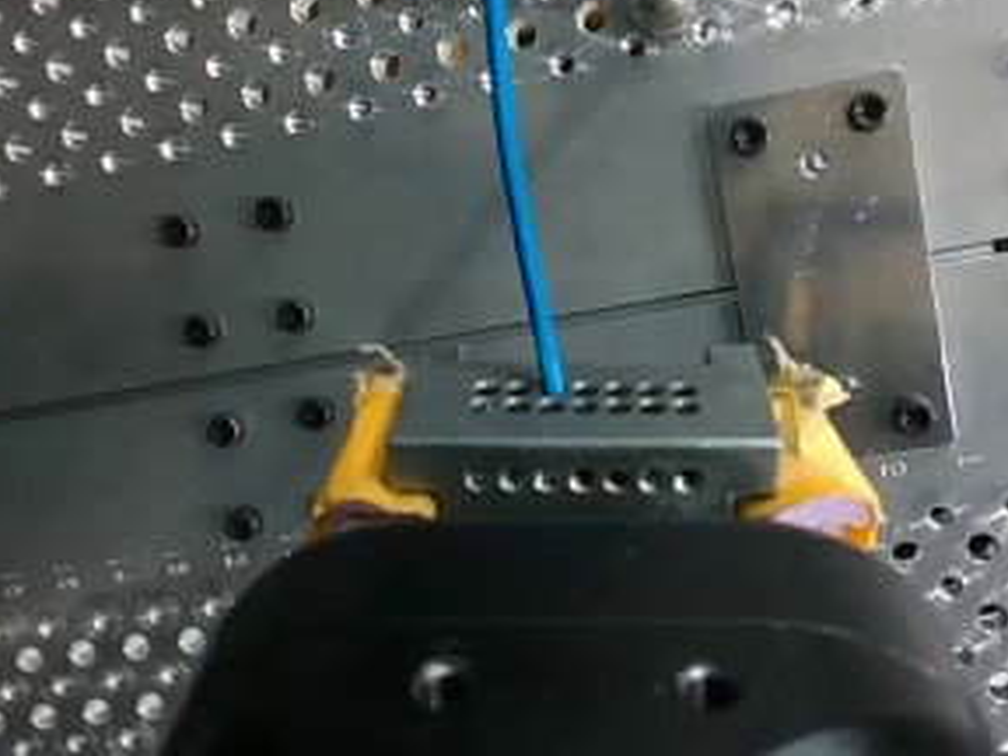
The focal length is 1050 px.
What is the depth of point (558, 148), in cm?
30.7
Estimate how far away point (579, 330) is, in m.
0.310
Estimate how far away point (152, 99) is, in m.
0.324
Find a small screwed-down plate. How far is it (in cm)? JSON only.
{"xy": [813, 152], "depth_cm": 29.5}
